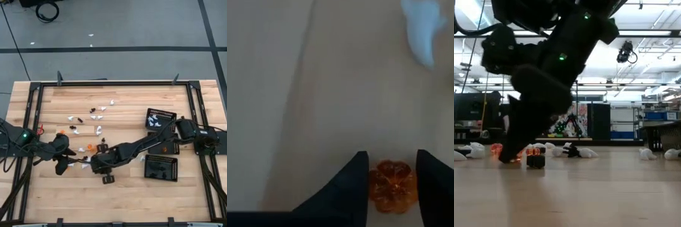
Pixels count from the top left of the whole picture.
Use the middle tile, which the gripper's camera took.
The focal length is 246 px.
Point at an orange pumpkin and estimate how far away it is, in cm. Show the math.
Pixel: (393, 186)
Opposite edges: (393, 161), (393, 212)
Size in pixels = 212 − 161 = 51 px
Real size ≈ 2.1 cm
Distance from the camera = focal length × real size / size in pixels = 246 × 2.1 / 51 = 10.1 cm
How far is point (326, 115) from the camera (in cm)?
11.0
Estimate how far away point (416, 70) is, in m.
0.117
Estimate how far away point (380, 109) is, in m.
0.113
